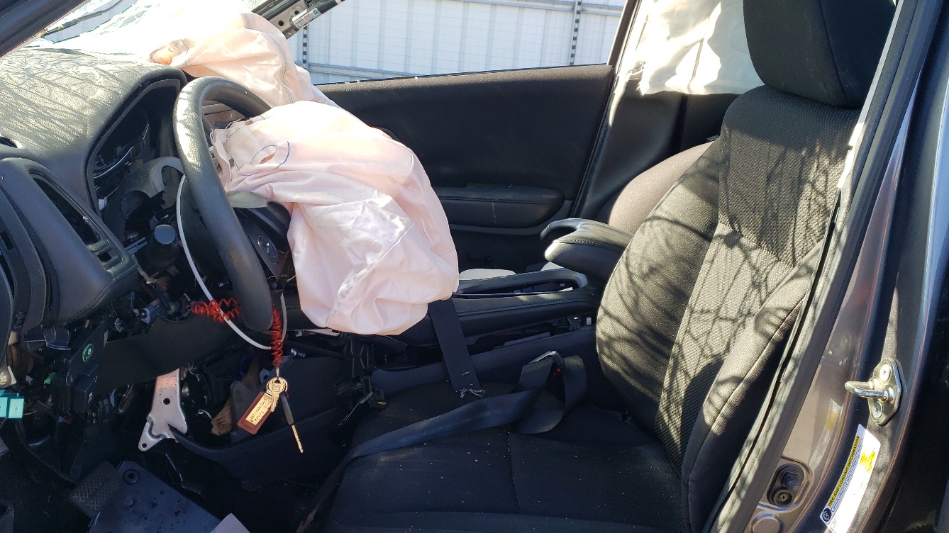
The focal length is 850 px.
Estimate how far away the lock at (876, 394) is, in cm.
81.4
